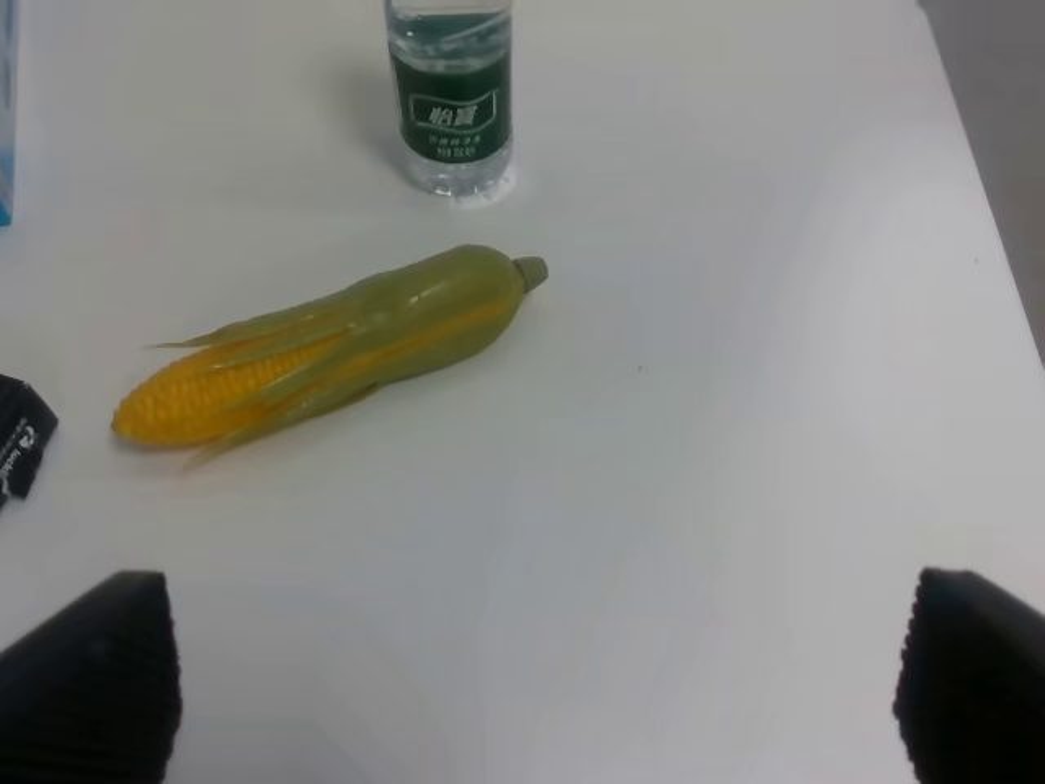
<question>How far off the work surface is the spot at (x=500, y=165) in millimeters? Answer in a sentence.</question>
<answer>The spot at (x=500, y=165) is 17 mm above the work surface.</answer>
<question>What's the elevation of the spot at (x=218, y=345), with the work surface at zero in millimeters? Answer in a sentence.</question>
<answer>Relative to the work surface, the height of the spot at (x=218, y=345) is 37 mm.</answer>
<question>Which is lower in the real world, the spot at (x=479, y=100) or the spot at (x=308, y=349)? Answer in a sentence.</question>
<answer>The one that's lower is the spot at (x=308, y=349).</answer>
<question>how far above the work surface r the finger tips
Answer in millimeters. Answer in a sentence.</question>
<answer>The tool tip's height over the work surface is 256 mm.</answer>
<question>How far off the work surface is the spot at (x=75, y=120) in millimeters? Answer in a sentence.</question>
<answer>Relative to the work surface, the height of the spot at (x=75, y=120) is 0 mm.</answer>
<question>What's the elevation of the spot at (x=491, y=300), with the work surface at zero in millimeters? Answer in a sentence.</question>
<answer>Measured up from the work surface, the spot at (x=491, y=300) is at 31 mm.</answer>
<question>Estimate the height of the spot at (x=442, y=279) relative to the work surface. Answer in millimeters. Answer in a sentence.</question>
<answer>The spot at (x=442, y=279) is 42 mm above the work surface.</answer>
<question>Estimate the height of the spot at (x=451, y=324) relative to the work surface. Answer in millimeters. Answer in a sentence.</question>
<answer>The spot at (x=451, y=324) is 29 mm above the work surface.</answer>
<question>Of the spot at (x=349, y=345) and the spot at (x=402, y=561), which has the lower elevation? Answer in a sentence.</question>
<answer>Of the spot at (x=349, y=345) and the spot at (x=402, y=561), the spot at (x=402, y=561) is lower.</answer>
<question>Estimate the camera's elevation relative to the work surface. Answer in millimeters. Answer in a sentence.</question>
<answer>The lens's height over the work surface is 371 mm.</answer>
